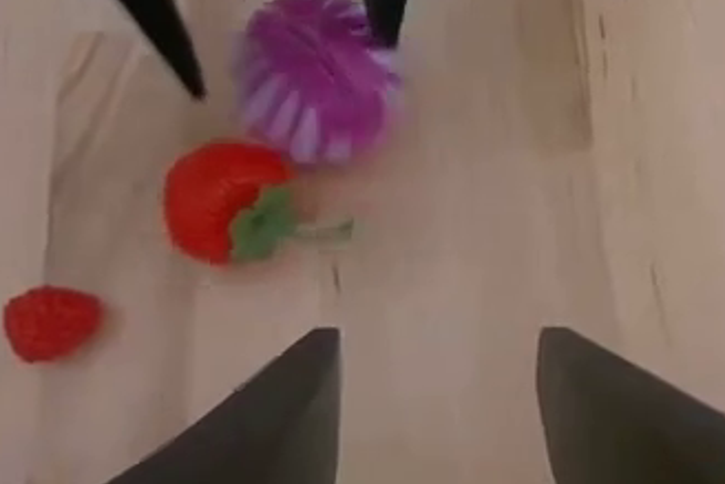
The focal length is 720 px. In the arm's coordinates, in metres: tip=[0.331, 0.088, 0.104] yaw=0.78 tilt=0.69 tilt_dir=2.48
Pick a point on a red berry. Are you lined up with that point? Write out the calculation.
Red berry: pixel (56, 312)
Going straight down, the gripper lands at: (454, 408)
Error right in the picture: about -0.118 m
Error up in the picture: about 0.026 m
Picture right, in the arm's axes = (cos(yaw), sin(yaw)) = (cos(0.78), sin(0.78)) = (0.711, 0.703)
Picture up, in the arm's axes = (-sin(yaw), cos(yaw)) = (-0.703, 0.711)
Move = error right * picture right + error up * picture up = -0.118 * (0.711, 0.703) + 0.026 * (-0.703, 0.711) = (-0.102, -0.064) m
Target = tip + move = (0.331, 0.088) + (-0.102, -0.064) = (0.229, 0.024) m
Distance to move = sqrt((-0.102)^2 + (-0.064)^2) = 0.120 m
Lined up (within 0.02 m)? 0.120 >= 0.02, so no
